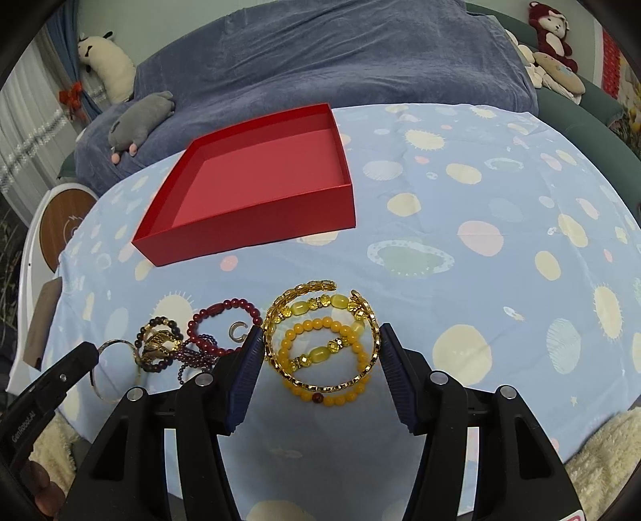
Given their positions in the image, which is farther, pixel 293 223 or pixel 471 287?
pixel 293 223

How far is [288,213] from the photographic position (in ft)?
0.686

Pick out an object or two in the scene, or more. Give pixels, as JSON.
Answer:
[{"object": "gold bangle", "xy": [116, 371]}, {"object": "yellow bead bracelets", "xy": [325, 345]}]

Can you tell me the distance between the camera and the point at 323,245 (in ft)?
0.735

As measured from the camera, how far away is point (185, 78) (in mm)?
948

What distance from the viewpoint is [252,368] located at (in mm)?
96

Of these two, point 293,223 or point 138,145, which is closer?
point 293,223

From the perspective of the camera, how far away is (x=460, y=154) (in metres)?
0.277

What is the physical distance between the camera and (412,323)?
0.556 ft

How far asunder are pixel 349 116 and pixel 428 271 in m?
0.352

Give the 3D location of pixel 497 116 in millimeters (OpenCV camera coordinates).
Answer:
(371, -323, 349)

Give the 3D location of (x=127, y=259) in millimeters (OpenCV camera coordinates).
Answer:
(-286, -16, 282)

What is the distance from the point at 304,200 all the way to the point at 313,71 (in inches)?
40.53

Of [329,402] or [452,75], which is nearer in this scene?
[329,402]

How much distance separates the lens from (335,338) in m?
0.174

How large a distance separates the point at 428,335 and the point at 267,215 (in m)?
0.162

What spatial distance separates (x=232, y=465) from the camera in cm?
12.8

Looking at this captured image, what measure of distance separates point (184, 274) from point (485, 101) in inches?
44.50
